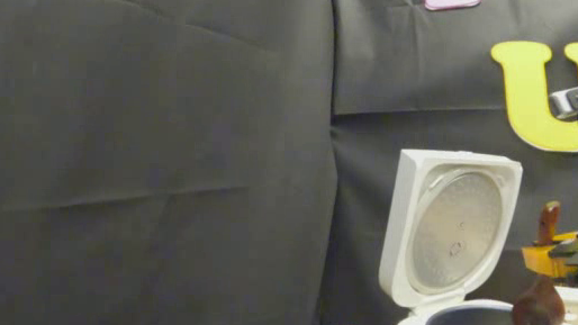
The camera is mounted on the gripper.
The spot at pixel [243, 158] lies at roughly 85.6 centimeters from the camera.
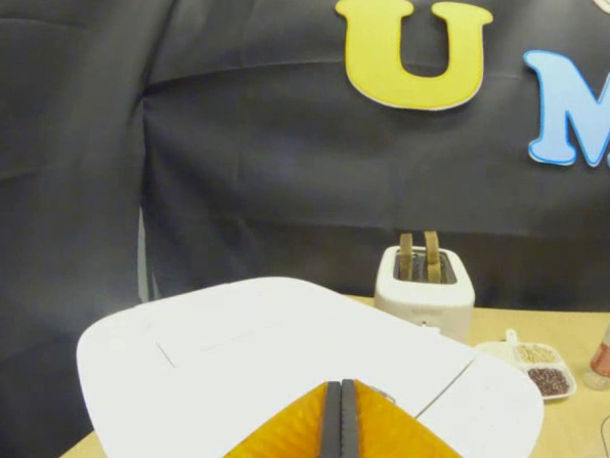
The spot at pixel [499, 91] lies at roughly 54.4 centimeters from the camera.
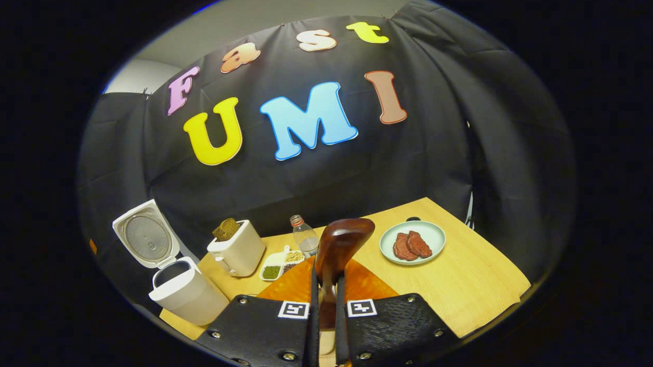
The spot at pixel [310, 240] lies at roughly 41.5 centimeters from the camera.
